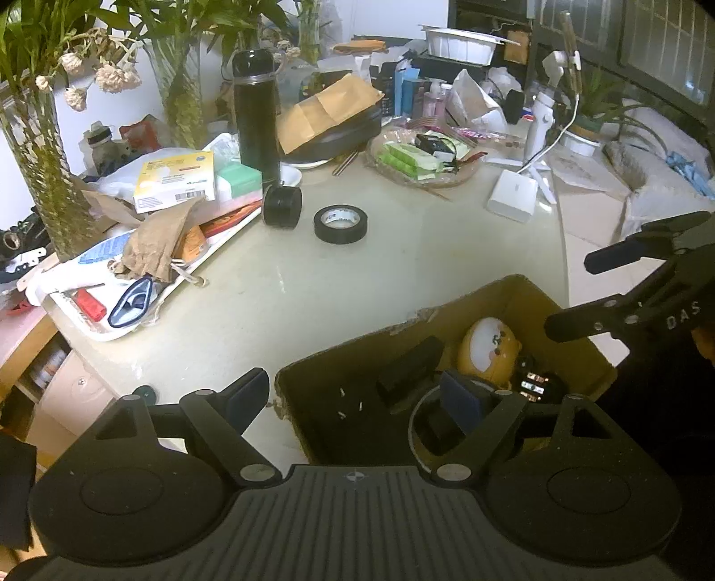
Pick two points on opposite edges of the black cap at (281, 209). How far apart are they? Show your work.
Physical size ≈ 5.9 cm
Opposite edges: (278, 228), (285, 185)
Size in the image = √((285 − 278)² + (228 − 185)²) = 44 px
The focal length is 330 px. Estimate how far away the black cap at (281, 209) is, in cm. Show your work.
Distance = focal length × physical size ÷ size in the image = 330 × 5.9 ÷ 44 = 44.3 cm
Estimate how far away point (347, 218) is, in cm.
46.3
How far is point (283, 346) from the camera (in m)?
0.319
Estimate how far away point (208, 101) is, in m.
0.877
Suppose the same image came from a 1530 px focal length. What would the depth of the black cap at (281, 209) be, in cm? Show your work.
Distance = focal length × physical size ÷ size in the image = 1530 × 5.9 ÷ 44 = 205.2 cm
